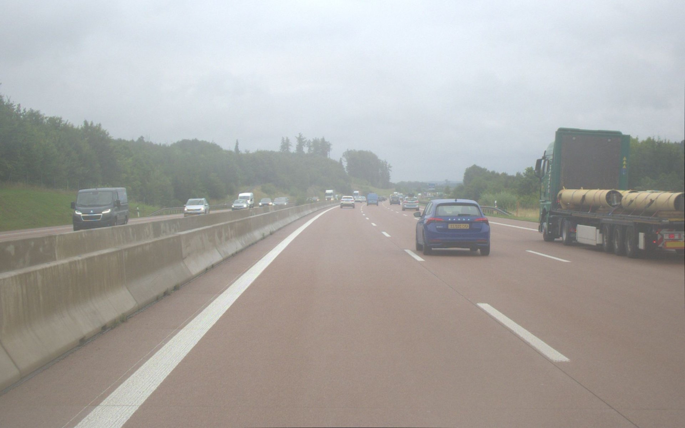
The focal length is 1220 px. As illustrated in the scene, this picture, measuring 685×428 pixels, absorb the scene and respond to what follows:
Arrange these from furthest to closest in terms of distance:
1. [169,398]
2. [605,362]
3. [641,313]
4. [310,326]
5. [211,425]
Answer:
[641,313]
[310,326]
[605,362]
[169,398]
[211,425]

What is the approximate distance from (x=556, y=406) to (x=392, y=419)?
1.40 metres

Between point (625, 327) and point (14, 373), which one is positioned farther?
point (625, 327)

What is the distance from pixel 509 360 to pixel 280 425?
395cm

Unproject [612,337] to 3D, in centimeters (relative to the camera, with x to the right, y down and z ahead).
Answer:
(302, 141, 1356)

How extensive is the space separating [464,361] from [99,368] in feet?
11.1

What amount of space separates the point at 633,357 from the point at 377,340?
2.74 meters

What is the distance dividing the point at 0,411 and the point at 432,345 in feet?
17.4

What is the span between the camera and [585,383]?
10072 mm

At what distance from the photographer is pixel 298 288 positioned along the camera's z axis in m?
19.9

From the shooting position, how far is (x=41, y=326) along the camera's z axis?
10.8 metres

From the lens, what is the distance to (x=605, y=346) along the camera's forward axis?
41.6 feet

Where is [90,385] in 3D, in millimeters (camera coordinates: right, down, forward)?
(-2017, 1415, 9880)

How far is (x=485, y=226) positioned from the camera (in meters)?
29.8

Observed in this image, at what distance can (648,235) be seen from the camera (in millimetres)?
27391

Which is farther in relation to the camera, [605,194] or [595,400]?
[605,194]

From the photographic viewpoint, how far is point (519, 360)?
11398 mm

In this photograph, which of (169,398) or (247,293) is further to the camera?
(247,293)

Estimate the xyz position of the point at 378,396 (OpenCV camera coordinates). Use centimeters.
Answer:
(30, 143, 942)

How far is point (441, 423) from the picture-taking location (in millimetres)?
8360

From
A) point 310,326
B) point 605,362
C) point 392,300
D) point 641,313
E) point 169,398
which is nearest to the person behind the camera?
point 169,398

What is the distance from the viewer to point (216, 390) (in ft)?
31.6

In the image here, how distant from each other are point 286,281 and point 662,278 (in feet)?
24.5
